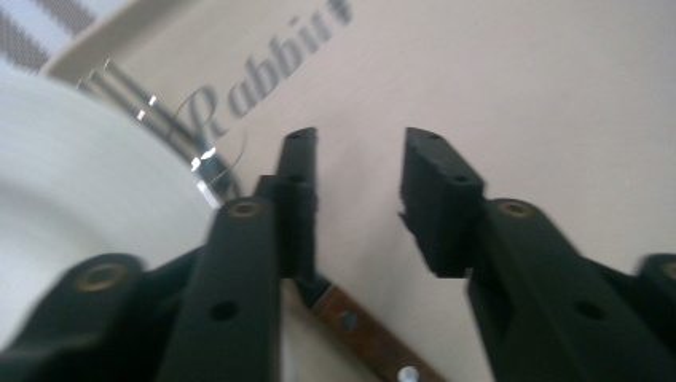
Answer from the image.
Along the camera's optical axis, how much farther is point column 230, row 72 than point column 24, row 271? The gap is 28 millimeters.
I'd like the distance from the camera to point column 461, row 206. Point column 461, row 206 sits about 78 millimeters away.
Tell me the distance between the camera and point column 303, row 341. Around 120 millimeters.
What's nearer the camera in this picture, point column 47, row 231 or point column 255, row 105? Point column 47, row 231, I think.
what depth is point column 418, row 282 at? 131 millimeters.
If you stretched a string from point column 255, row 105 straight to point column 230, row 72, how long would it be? Looks like 17 millimeters.
